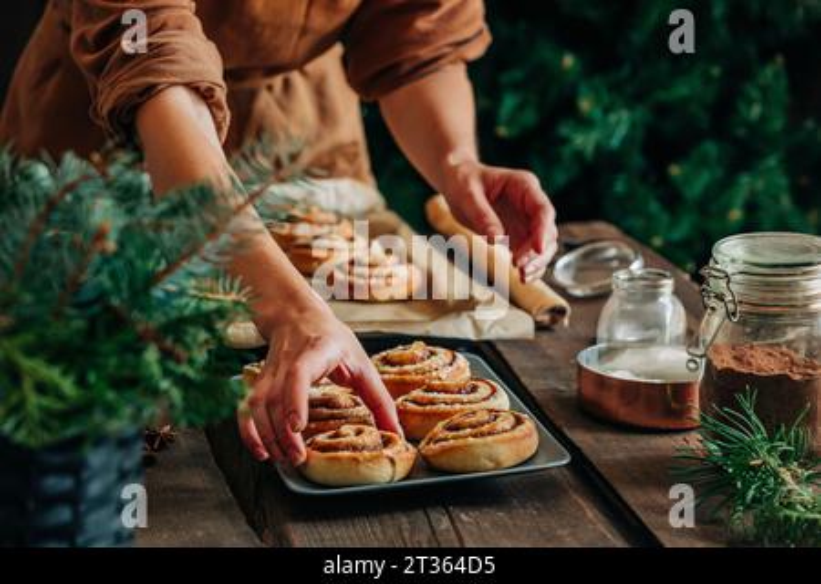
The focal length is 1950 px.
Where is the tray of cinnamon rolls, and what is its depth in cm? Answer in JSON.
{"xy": [431, 424], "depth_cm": 159.5}
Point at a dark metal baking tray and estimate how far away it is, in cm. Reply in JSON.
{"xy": [420, 468], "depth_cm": 152.3}
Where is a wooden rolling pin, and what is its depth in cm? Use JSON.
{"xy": [498, 261], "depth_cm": 206.8}
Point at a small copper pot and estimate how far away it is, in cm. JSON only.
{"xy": [639, 385], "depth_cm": 161.7}
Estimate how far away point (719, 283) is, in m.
1.560
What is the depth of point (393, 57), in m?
2.084
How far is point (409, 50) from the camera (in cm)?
207.8
